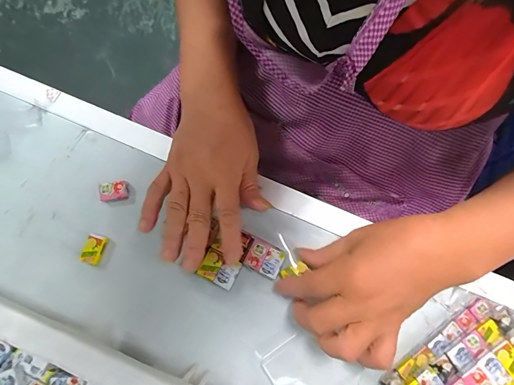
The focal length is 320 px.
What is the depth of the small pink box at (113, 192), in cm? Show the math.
Edges: (99, 193), (128, 189)
Physical span ≈ 2.9 cm
Span in the image = √((128 − 99)² + (193 − 189)²) = 29 px
Distance from the camera = focal length × physical span ÷ span in the image = 320 × 2.9 ÷ 29 = 32.0 cm
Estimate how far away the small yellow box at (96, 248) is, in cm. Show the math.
Edges: (100, 235), (87, 263)
Physical span ≈ 2.8 cm
Span in the image = √((100 − 87)² + (263 − 235)²) = 31 px
Distance from the camera = focal length × physical span ÷ span in the image = 320 × 2.8 ÷ 31 = 28.9 cm
